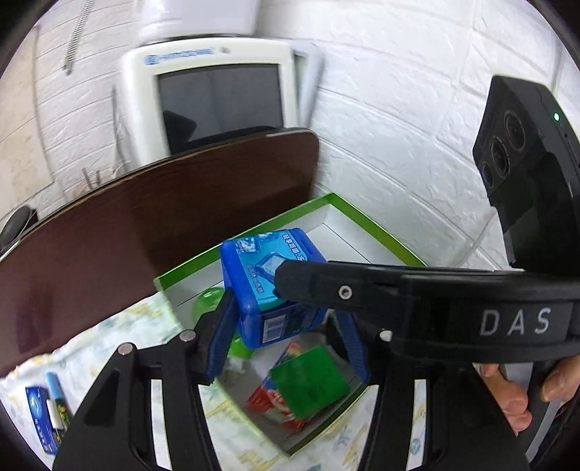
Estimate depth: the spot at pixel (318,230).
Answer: About 39.0 cm.
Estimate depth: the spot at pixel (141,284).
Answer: About 21.0 cm.
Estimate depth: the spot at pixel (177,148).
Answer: About 20.0 cm.
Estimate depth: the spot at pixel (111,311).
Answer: About 19.1 cm.
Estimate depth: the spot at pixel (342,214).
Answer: About 36.0 cm.
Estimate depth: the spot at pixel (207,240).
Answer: About 25.1 cm.
